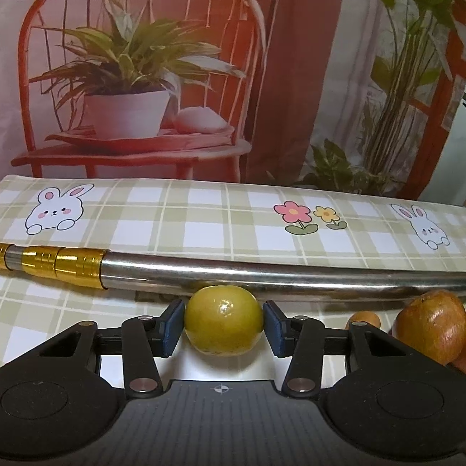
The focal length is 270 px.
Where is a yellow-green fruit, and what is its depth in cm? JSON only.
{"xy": [224, 317], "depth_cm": 12.6}
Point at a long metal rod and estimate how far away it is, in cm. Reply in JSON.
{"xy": [76, 266], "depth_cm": 16.7}
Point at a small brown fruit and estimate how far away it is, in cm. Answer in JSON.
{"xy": [431, 324], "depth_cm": 12.5}
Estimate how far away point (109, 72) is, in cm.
30.4
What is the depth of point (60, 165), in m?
0.40
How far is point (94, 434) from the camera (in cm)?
3.9
